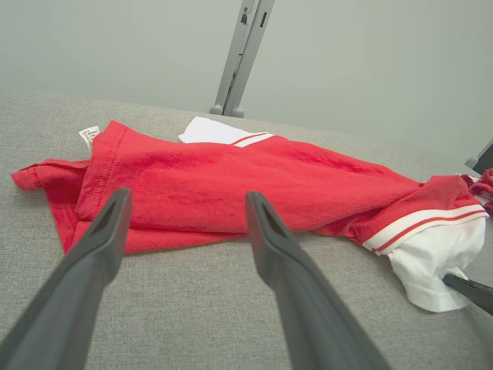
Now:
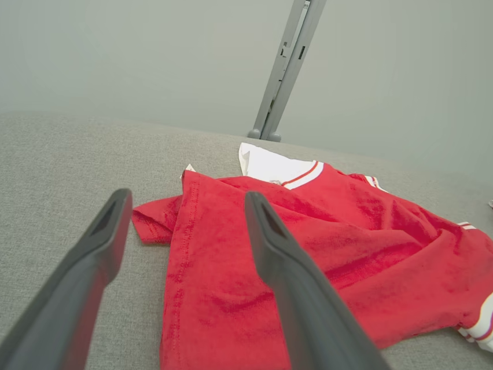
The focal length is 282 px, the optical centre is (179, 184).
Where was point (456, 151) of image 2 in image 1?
[414, 124]
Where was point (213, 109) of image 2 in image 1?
[170, 84]
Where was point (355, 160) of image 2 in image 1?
[320, 135]
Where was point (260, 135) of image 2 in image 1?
[222, 111]
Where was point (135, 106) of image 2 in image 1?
[83, 81]
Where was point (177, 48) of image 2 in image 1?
[126, 14]
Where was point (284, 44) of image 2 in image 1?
[244, 10]
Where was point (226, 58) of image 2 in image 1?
[182, 26]
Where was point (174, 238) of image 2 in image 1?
hidden
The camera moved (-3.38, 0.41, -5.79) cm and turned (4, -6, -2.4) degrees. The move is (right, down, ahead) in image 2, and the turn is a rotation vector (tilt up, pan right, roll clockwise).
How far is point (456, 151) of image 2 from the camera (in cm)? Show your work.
In image 1: (414, 124)
Lens distortion: too large to triangulate
Depth by eye ≈ 93.8 cm
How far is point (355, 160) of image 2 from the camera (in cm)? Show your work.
In image 1: (320, 135)
Lens distortion: small
Corrected for the turn = (320, 135) rotated by (-4, 6, 2.4) degrees = (359, 160)
Parallax in x = 359 - 355 = 4 px, too small to triangulate
Depth by eye ≈ 51.9 cm
